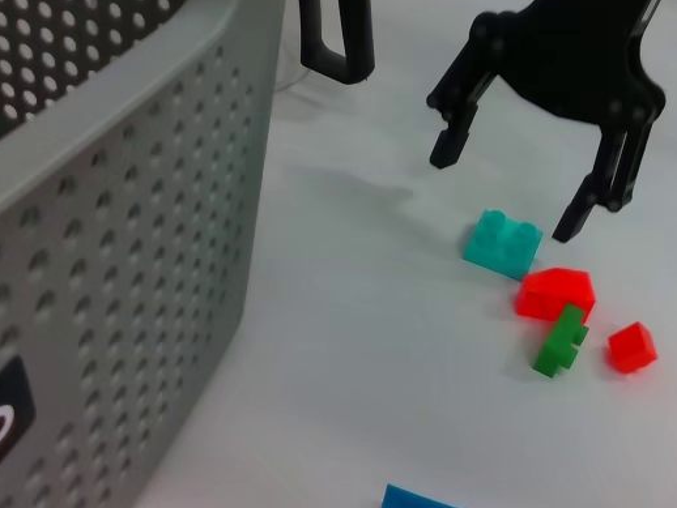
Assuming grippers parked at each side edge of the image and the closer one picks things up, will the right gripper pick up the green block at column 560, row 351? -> yes
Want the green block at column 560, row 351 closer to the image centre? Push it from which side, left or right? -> right
